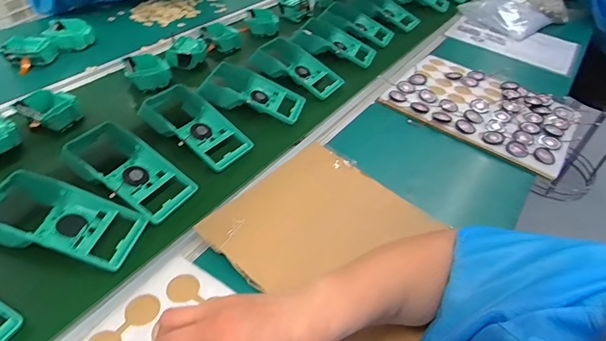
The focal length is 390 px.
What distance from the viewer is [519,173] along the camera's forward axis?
661mm

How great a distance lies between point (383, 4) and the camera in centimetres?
109.7

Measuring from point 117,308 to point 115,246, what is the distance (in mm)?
82

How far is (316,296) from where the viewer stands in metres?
0.306

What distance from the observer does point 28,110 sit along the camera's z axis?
62.9 cm

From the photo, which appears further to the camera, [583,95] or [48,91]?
[583,95]

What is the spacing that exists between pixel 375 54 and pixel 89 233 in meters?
0.719

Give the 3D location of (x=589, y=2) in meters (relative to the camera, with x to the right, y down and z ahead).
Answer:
(0.885, -0.519, 1.193)

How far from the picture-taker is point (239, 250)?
469 mm

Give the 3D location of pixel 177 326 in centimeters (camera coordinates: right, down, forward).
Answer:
(-8.7, 10.9, 26.9)

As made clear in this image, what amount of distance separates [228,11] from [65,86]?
52.0 cm

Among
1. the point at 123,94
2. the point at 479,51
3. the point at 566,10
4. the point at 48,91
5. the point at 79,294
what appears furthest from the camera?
the point at 566,10

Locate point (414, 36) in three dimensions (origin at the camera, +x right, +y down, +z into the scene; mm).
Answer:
(304, -367, 1057)

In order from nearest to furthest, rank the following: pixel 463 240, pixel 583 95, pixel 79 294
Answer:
pixel 463 240 → pixel 79 294 → pixel 583 95

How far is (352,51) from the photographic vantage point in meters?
0.898

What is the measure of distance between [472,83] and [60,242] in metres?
0.809

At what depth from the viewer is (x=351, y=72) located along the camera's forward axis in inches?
34.03

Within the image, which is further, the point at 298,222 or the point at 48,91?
the point at 48,91

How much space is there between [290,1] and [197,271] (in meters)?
0.846

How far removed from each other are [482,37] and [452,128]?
0.522 meters

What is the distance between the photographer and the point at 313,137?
0.686m

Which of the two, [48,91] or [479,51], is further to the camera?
[479,51]

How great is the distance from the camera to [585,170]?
1.799 meters
